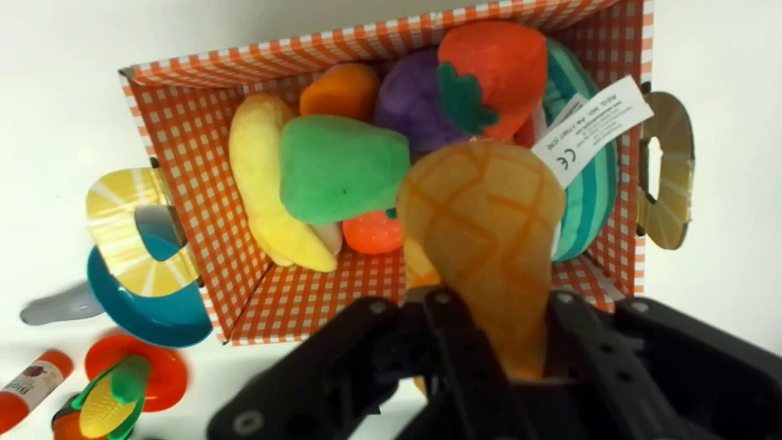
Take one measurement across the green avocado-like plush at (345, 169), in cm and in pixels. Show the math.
Real span ≈ 5.6 cm
Edges: (345, 118), (345, 219)
Apparent span = 219 - 118 = 101 px
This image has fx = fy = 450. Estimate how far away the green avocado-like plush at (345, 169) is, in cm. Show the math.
Depth = focal length × real span / apparent span = 450 × 5.6 / 101 = 25.0 cm
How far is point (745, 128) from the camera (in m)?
0.326
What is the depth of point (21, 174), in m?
0.376
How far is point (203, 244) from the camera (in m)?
0.274
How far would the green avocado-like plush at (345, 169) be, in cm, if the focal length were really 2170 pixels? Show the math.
Depth = focal length × real span / apparent span = 2170 × 5.6 / 101 = 120.3 cm
